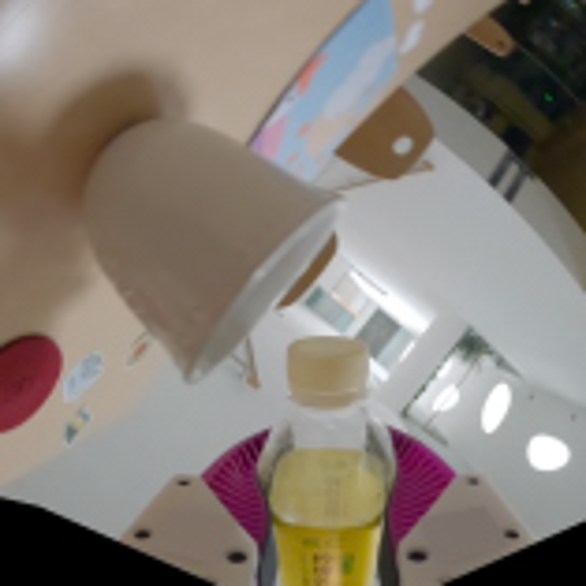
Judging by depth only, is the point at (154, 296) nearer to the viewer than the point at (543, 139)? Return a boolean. True
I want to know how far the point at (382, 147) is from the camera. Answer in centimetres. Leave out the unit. 91.7
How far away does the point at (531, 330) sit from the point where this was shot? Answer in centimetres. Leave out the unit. 398.7
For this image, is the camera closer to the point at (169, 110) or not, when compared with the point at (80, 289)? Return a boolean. True
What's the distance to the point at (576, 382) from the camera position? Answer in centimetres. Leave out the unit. 372.1
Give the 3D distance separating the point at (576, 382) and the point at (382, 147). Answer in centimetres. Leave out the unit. 557.2
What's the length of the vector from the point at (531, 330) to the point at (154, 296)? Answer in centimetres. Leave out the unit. 536.7
